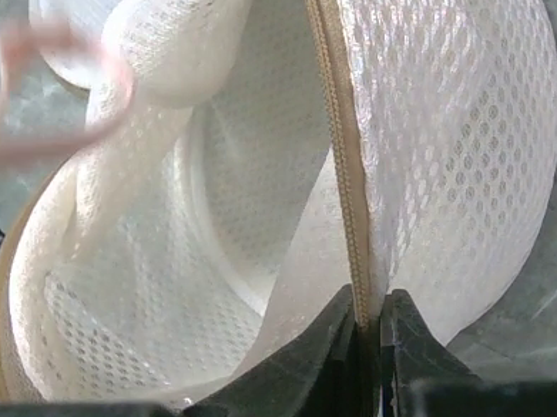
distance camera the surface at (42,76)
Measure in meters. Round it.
That's 0.35 m.
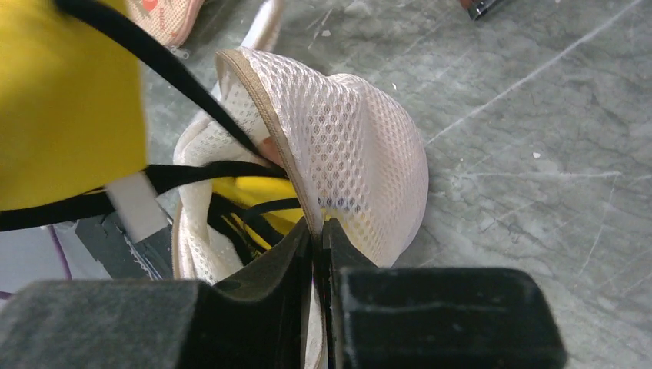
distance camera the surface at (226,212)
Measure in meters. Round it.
That's 0.22 m.
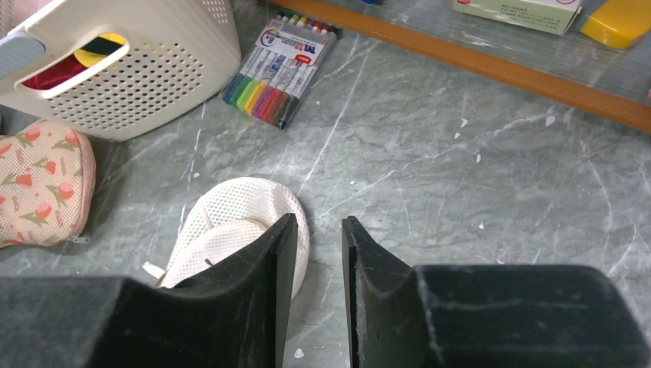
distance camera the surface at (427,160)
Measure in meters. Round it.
That's 0.34 m.
